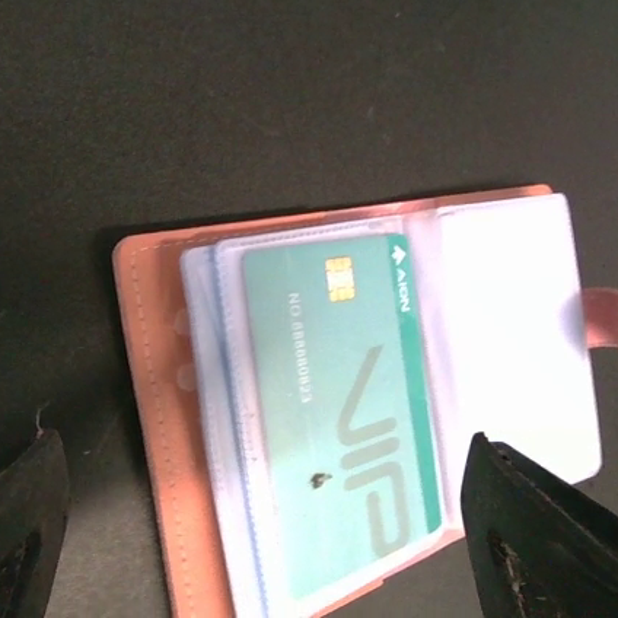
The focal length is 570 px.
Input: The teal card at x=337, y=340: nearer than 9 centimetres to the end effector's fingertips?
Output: Yes.
